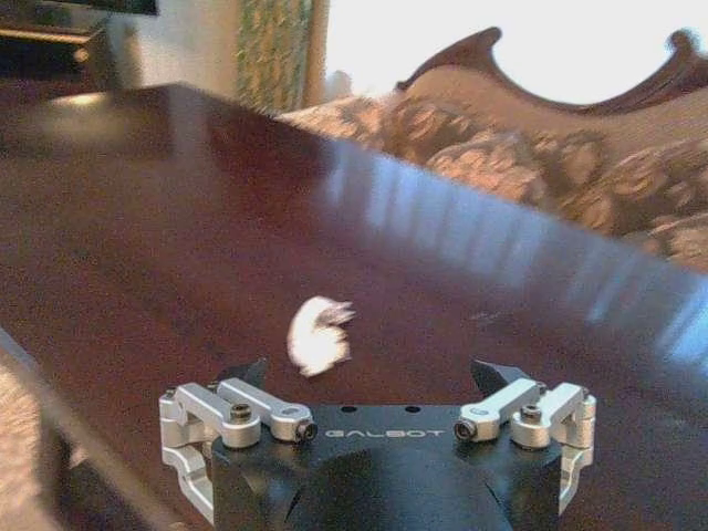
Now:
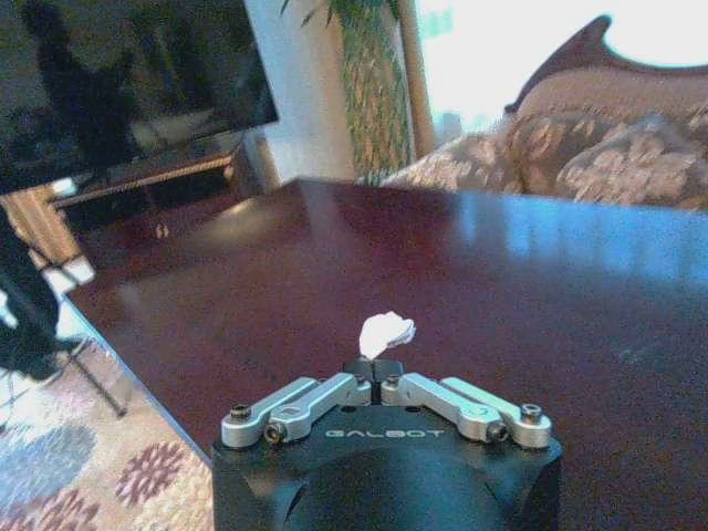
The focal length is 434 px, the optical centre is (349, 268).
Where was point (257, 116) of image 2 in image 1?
[130, 2]
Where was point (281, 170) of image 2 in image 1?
[149, 75]
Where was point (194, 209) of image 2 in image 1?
[24, 87]
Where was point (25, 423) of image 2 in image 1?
out of view
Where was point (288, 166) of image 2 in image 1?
[158, 73]
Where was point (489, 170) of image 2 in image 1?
[371, 138]
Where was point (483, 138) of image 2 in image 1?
[373, 105]
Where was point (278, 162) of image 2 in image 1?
[147, 64]
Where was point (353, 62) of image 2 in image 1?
out of view
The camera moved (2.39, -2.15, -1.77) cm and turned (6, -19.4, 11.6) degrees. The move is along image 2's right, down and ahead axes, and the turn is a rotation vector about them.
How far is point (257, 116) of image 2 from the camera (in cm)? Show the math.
In image 1: (130, 2)
Lens distortion: small
Without the rotation = (130, 2) rotated by (-6, 19.4, -11.6) degrees = (262, 113)
Disparity in x = 262 - 257 = 5 px, too small to triangulate
Depth by eye ≈ 229.9 cm
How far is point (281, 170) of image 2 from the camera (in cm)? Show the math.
In image 1: (149, 75)
Lens distortion: small
Without the rotation = (149, 75) rotated by (-6, 19.4, -11.6) degrees = (286, 167)
Disparity in x = 286 - 281 = 5 px, too small to triangulate
Depth by eye ≈ 271.1 cm
